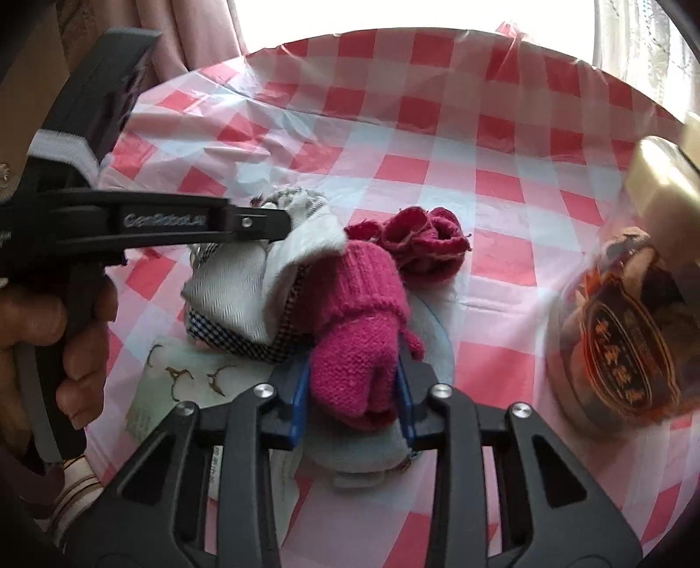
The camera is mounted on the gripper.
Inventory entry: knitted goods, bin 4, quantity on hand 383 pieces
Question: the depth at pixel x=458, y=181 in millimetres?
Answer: 253 mm.

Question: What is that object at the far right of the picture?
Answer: A clear jar with a gold-coloured lid

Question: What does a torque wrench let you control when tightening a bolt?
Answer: How much turning force is applied

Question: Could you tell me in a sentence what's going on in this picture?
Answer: A black gripper is closing around a magenta knitted item on a table with a red and white checked cover, while a second hand-held gripper holds some grey and checked fabric.

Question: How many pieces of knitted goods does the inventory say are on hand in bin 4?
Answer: The inventory lists 383 pieces on hand.

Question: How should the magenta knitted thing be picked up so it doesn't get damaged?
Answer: Gently, without snagging the yarn

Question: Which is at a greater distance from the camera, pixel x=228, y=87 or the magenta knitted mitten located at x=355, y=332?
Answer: Pixel x=228, y=87.

